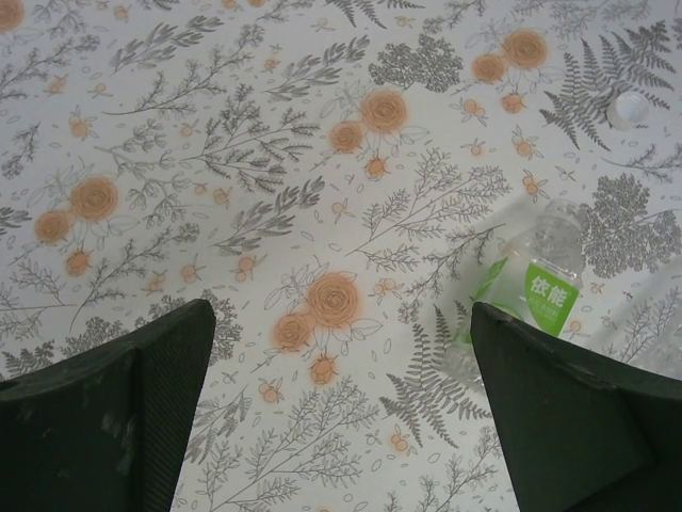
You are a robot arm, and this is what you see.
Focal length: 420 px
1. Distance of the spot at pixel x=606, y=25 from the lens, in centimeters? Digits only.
38.9
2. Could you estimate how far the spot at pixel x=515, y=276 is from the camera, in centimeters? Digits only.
29.5
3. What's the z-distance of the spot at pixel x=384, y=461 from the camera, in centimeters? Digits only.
32.2
